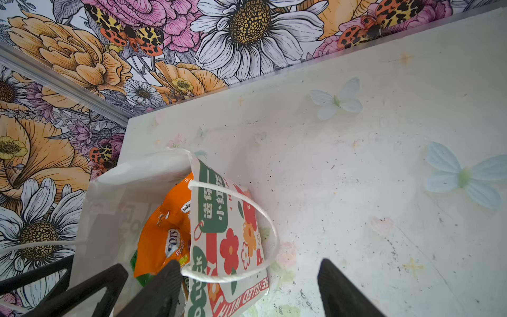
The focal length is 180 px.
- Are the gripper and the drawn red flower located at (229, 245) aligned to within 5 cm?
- no
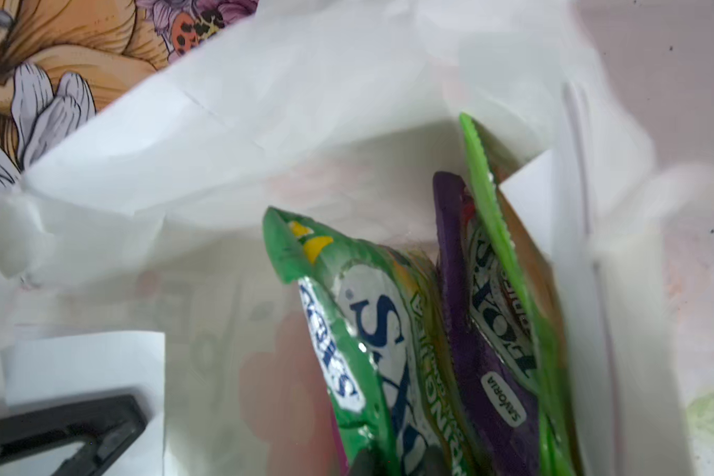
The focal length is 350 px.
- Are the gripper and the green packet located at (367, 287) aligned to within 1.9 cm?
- no
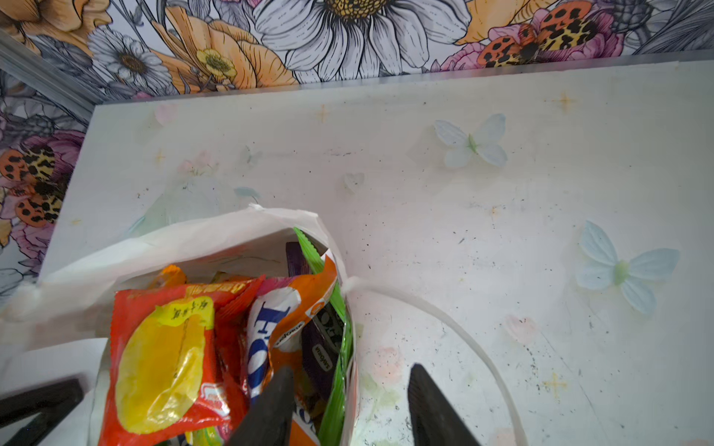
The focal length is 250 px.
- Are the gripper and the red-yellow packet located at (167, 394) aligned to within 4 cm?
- no
